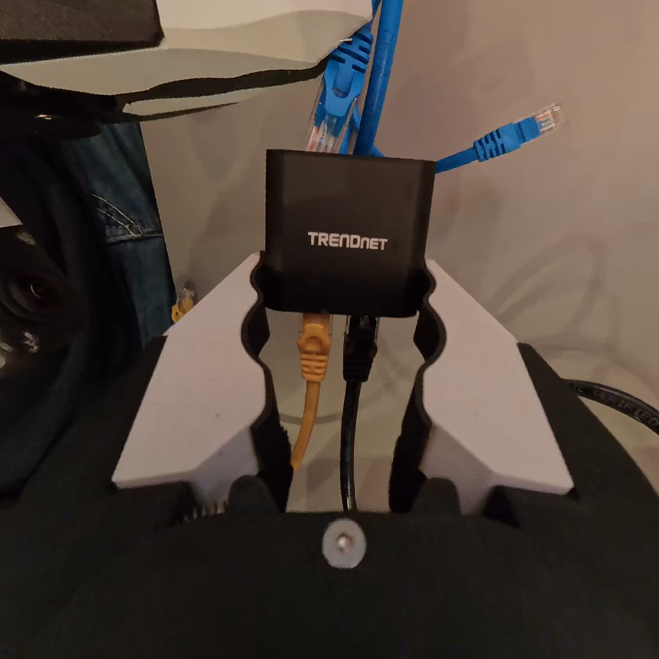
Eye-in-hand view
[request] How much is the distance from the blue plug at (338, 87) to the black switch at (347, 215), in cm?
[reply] 3.8 cm.
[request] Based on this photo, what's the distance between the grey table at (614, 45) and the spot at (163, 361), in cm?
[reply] 27.3 cm.
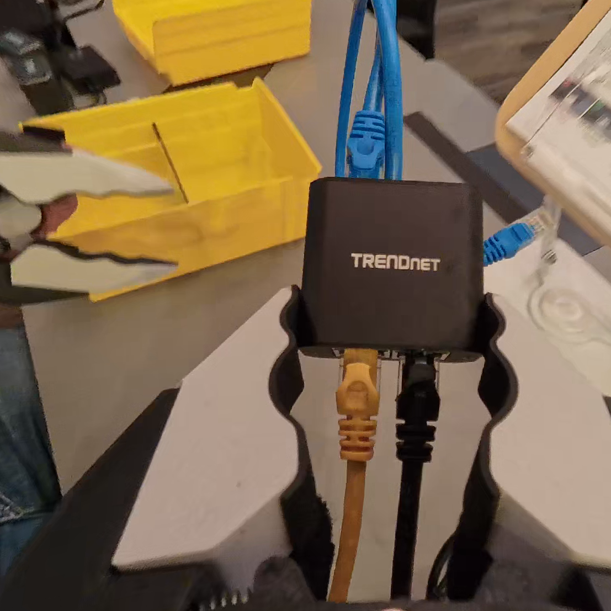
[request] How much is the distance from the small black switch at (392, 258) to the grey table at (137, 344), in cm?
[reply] 44.3 cm.
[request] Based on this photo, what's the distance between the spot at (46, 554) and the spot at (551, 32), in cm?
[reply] 318.7 cm.
